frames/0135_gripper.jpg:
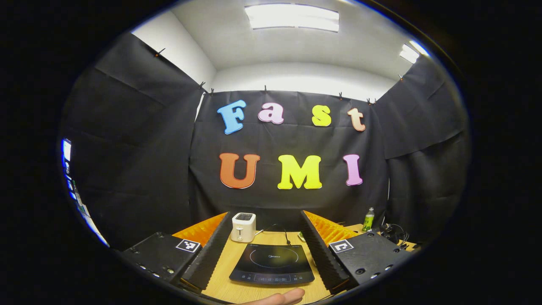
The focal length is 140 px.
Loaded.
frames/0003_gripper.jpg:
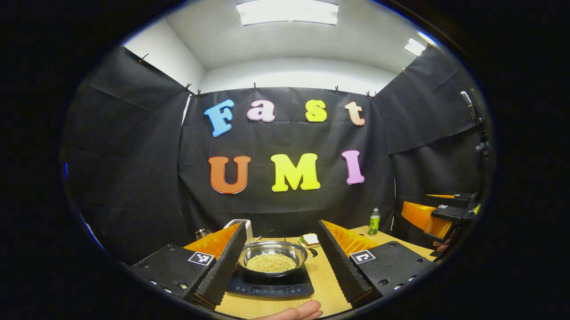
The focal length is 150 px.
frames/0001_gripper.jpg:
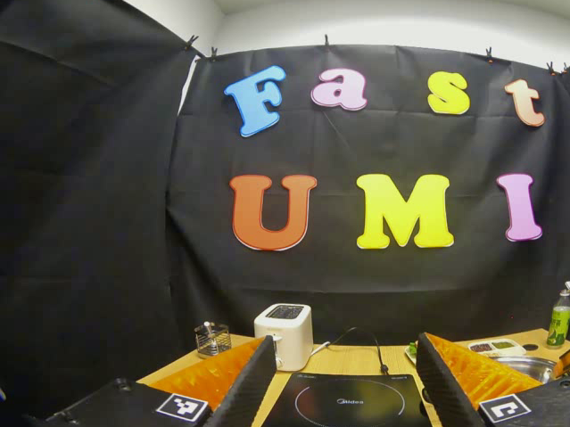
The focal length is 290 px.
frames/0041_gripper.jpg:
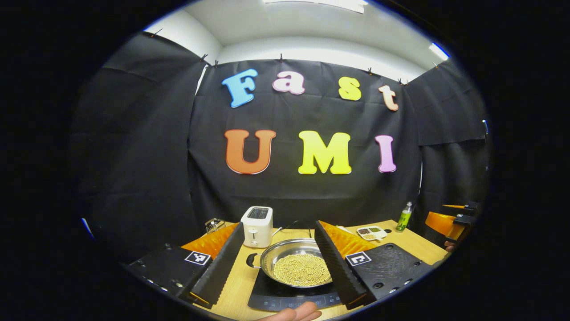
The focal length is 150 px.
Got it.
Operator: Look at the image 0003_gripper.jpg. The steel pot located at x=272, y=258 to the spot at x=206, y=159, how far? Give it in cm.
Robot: 91.1
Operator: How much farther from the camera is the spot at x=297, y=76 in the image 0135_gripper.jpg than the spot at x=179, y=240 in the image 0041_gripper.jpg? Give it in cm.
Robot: 98.6
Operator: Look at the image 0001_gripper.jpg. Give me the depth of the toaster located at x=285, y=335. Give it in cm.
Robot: 59.6
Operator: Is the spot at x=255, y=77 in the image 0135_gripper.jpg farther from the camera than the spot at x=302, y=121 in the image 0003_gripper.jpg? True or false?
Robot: true
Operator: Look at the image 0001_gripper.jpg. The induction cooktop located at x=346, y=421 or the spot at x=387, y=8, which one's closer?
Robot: induction cooktop located at x=346, y=421
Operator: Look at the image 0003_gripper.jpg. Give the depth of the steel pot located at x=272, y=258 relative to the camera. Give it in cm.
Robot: 44.3
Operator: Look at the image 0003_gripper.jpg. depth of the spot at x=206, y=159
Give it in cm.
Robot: 100.0
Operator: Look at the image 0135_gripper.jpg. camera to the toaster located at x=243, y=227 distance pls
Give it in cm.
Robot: 57.5
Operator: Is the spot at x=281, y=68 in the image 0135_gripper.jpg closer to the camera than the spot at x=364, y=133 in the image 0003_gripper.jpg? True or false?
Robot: false
